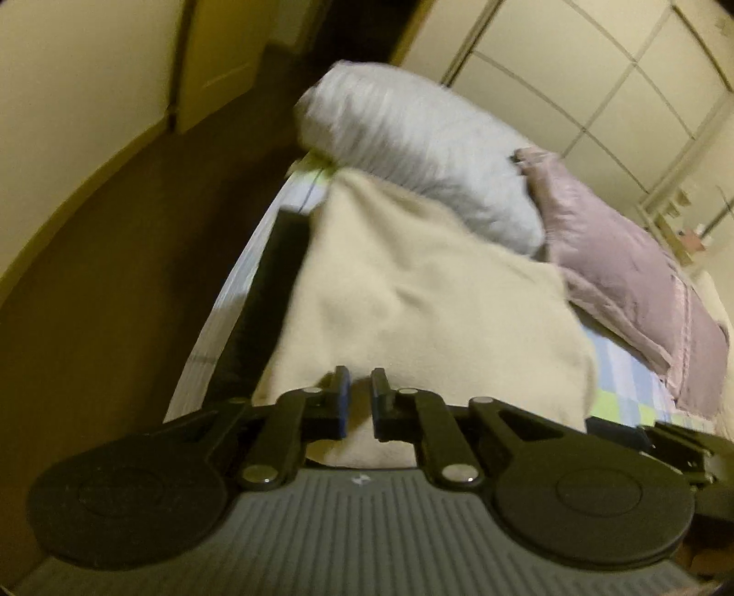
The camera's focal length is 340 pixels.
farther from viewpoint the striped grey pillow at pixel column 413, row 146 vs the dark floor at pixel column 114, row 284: the dark floor
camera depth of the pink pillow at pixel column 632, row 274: 63.9 centimetres
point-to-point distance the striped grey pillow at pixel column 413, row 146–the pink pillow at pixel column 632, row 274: 61.4 centimetres
